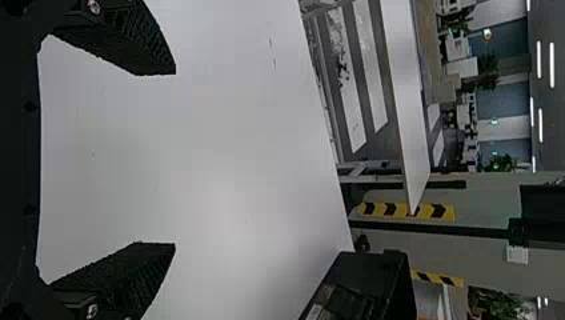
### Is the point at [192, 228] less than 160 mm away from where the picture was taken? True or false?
False

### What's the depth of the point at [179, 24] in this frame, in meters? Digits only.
0.359

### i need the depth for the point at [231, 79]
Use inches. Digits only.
16.8

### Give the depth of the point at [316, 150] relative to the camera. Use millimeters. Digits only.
620

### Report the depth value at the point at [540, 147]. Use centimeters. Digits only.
883.3

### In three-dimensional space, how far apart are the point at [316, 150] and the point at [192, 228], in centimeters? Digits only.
33.8

